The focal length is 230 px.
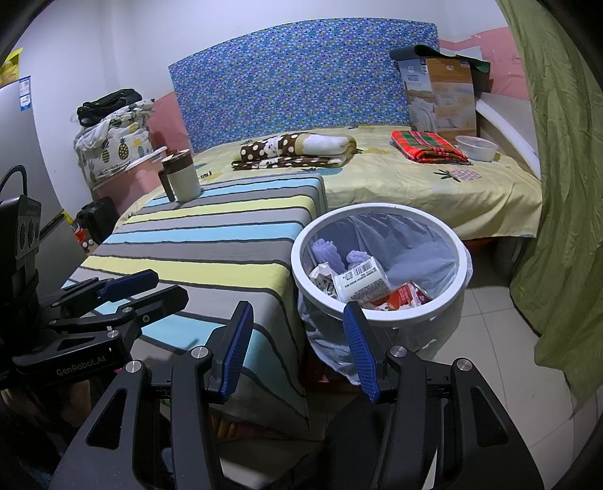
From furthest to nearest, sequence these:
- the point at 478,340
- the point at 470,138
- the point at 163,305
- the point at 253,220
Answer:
1. the point at 470,138
2. the point at 478,340
3. the point at 253,220
4. the point at 163,305

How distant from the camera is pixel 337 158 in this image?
81.0 centimetres

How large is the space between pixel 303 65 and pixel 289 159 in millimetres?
875

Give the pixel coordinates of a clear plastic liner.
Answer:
(414, 248)

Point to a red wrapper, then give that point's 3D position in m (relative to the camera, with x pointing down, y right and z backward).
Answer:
[401,296], at (0.058, 0.136, -0.269)

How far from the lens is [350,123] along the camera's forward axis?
135.9 cm

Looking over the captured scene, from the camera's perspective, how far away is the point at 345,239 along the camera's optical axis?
40.4 centimetres

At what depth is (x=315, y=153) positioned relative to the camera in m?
0.830

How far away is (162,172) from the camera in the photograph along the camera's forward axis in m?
0.498

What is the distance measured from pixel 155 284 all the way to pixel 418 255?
0.375m

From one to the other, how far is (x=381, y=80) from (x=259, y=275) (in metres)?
1.525

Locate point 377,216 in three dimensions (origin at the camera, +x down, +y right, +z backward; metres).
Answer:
(-0.061, 0.145, -0.386)

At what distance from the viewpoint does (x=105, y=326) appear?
96 mm

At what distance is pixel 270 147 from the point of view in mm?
894

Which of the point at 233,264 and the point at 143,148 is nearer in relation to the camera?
the point at 233,264

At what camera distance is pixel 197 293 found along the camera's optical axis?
0.950 ft

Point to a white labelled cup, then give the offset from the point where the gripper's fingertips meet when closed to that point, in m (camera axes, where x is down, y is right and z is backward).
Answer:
(362, 281), offset (0.001, 0.082, -0.147)

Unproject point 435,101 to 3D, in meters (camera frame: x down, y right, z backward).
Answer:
(-0.744, 0.702, -0.825)

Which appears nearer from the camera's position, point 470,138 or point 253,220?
point 253,220
